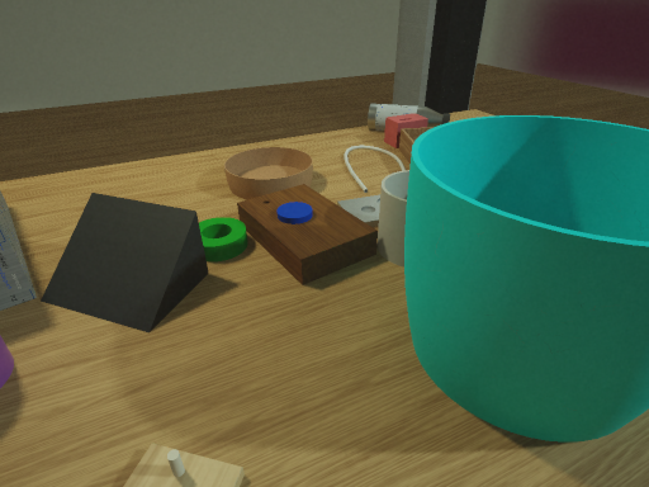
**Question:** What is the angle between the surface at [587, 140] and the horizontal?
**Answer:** 90°

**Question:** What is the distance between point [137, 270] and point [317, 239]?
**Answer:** 169 millimetres

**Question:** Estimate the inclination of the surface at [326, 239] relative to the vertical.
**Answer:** 90°

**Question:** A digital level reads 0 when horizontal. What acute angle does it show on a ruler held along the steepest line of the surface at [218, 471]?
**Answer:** 0°

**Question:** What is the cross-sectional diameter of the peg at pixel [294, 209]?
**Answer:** 39 millimetres

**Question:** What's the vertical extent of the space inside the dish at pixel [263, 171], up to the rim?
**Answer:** 29 millimetres

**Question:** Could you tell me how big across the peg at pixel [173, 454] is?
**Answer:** 6 millimetres

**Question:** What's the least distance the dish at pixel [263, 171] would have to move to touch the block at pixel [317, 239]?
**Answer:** 25 millimetres

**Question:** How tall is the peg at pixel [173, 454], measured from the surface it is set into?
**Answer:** 17 millimetres

